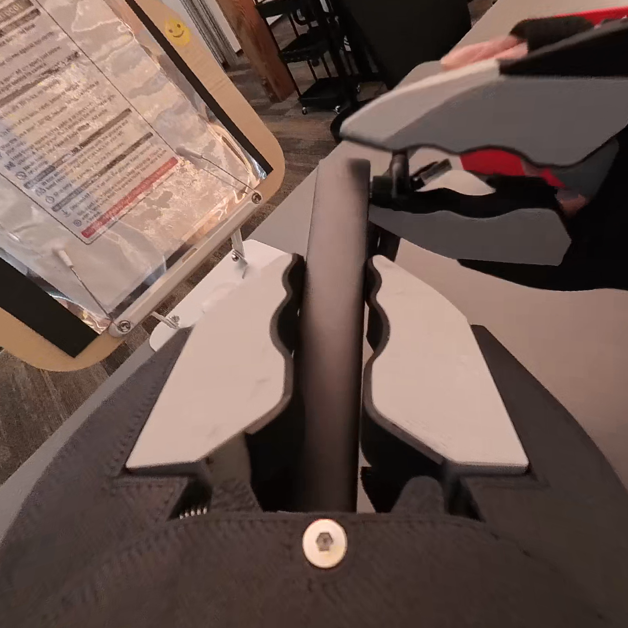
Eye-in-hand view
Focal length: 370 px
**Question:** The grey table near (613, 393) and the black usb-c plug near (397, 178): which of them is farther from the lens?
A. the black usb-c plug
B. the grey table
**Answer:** B

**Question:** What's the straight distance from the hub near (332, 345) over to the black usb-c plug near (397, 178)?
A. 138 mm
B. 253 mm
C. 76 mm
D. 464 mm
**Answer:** C

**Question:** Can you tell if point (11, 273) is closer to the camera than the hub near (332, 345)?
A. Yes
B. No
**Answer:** B

